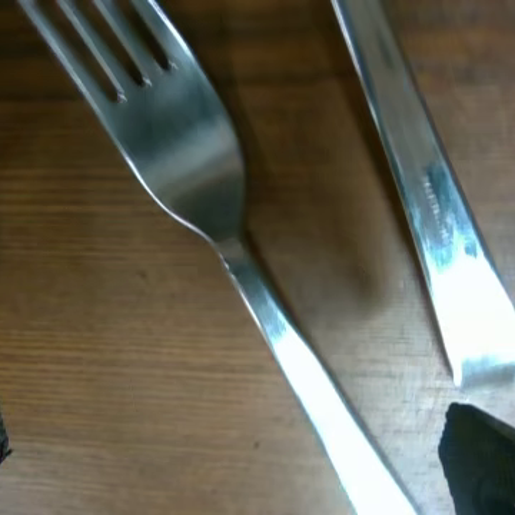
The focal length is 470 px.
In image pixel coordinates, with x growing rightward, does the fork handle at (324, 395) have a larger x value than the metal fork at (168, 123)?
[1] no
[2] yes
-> 2
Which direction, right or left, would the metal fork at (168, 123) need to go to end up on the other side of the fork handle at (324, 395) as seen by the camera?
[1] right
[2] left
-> 1
